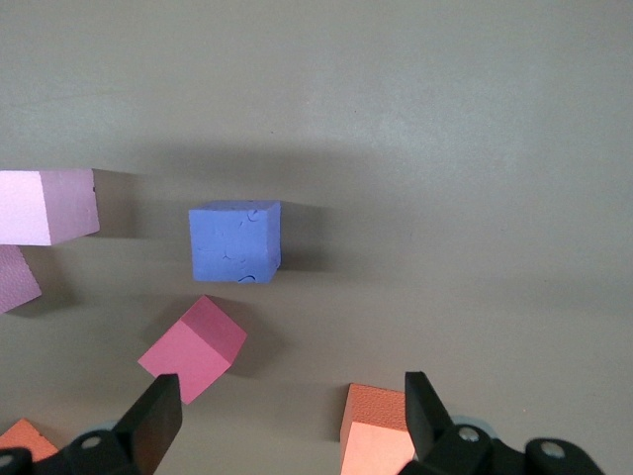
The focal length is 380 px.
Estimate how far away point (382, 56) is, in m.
0.318
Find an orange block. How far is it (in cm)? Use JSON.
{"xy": [377, 445], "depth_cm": 33.4}
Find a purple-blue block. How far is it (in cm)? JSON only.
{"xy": [235, 235], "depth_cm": 29.9}
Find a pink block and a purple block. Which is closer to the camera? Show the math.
Pink block: at (199, 348), depth ≈ 32.3 cm
Purple block: at (18, 286), depth ≈ 36.1 cm
Compare the depths: 32.3 < 36.1
Closer to the camera: pink block
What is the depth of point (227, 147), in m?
0.342
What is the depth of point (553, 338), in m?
0.365
